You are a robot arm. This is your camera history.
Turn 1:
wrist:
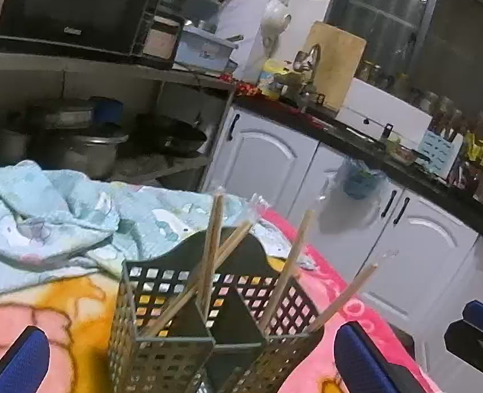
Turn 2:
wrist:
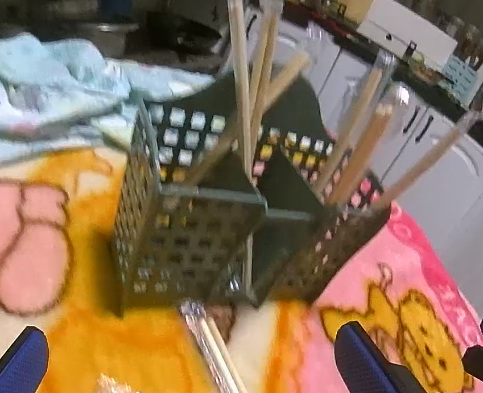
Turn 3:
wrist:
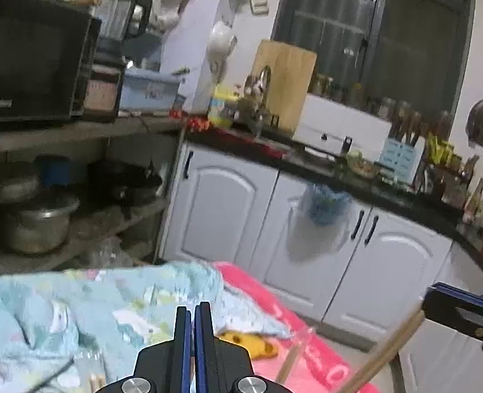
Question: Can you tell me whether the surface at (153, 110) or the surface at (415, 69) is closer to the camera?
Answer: surface at (153, 110)

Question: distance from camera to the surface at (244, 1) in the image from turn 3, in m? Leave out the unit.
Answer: 1.81

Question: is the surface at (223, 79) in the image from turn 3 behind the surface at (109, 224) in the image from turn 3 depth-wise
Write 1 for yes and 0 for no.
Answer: 1

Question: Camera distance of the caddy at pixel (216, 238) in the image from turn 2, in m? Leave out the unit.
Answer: 0.20

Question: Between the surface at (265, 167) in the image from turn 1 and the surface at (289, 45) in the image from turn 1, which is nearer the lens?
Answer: surface at (265, 167) in the image from turn 1

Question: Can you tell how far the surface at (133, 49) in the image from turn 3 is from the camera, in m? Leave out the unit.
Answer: 1.19

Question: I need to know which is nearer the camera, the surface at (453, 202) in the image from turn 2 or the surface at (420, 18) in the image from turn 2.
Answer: surface at (453, 202) in the image from turn 2

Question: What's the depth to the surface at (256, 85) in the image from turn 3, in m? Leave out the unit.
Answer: 1.56

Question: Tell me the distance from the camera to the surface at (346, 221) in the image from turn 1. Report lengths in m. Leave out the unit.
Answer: 1.48

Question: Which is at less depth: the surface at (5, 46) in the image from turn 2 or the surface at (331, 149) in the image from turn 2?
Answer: surface at (331, 149) in the image from turn 2

